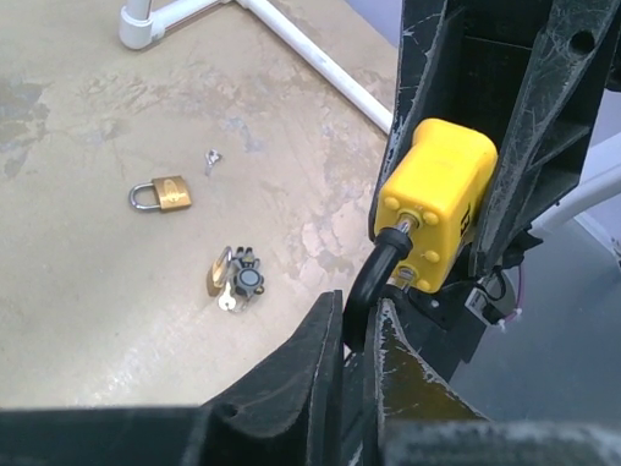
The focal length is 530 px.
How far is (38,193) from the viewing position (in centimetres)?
54.0

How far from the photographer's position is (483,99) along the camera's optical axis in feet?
0.682

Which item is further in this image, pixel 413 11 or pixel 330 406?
pixel 413 11

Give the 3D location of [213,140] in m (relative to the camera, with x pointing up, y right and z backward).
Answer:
(0.110, -0.112, -0.643)

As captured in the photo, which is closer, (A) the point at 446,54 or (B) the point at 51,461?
(B) the point at 51,461

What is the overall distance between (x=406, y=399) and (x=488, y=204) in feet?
0.320

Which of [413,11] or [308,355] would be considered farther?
[413,11]

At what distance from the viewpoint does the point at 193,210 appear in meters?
0.591

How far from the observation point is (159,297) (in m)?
0.536

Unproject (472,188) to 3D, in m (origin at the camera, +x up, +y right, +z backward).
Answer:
(0.013, 0.048, -0.151)

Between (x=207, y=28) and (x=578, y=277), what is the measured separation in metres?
0.651

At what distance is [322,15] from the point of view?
822mm

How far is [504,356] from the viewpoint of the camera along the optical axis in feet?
2.120

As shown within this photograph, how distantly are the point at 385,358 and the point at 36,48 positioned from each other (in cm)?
64.0

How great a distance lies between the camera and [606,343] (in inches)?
28.57

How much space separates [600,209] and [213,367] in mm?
674

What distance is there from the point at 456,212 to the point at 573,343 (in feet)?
2.184

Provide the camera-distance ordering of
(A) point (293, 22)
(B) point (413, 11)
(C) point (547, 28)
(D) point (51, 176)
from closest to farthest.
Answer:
(C) point (547, 28), (B) point (413, 11), (D) point (51, 176), (A) point (293, 22)

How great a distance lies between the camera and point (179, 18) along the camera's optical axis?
0.680 metres

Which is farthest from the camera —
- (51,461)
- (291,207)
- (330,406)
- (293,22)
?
(293,22)

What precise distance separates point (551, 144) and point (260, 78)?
1.913ft

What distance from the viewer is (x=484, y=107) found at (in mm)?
209

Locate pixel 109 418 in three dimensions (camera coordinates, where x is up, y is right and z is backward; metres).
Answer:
(-0.012, -0.013, -0.038)
